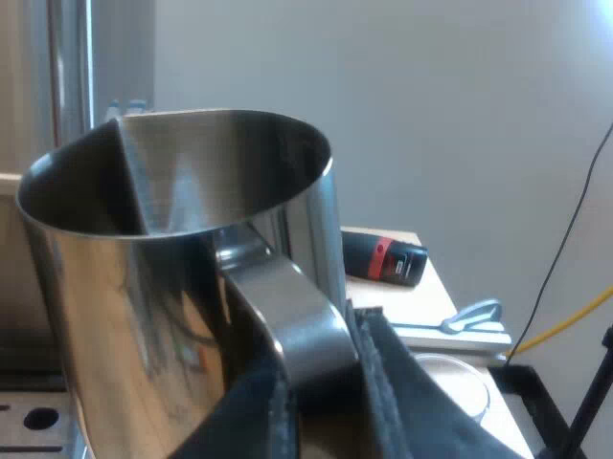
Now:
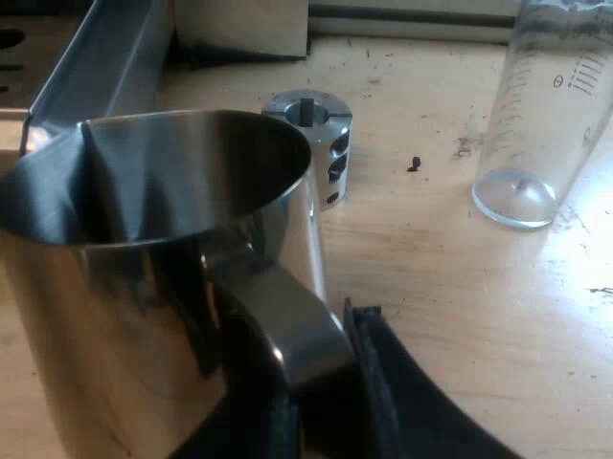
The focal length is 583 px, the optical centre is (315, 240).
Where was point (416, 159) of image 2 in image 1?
out of view
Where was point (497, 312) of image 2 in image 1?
out of view
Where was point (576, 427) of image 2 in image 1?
out of view
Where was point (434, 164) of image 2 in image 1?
out of view
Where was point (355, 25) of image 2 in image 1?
hidden
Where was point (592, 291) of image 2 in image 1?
out of view
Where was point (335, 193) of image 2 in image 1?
out of view
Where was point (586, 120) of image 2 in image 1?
out of view
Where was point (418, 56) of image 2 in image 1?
hidden
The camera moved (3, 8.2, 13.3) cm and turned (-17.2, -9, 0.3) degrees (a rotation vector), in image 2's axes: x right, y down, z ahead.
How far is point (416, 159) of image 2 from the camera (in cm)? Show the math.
Same point in image 1: out of view, so can't triangulate
Estimated depth ≈ 30.9 cm
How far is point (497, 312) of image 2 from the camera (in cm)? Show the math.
Same point in image 1: out of view, so can't triangulate
Estimated depth ≈ 23.9 cm
